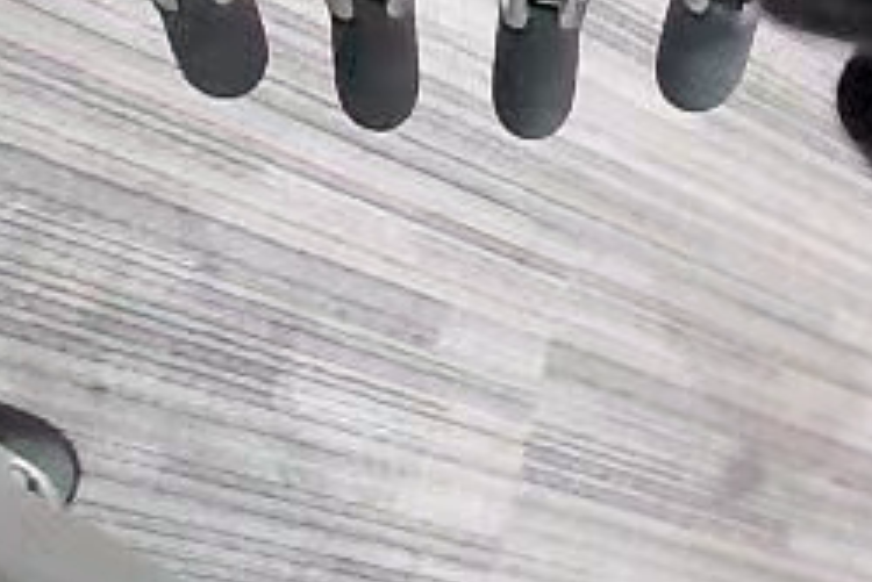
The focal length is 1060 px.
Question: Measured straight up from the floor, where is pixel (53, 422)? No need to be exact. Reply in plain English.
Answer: It's 0 cm up.

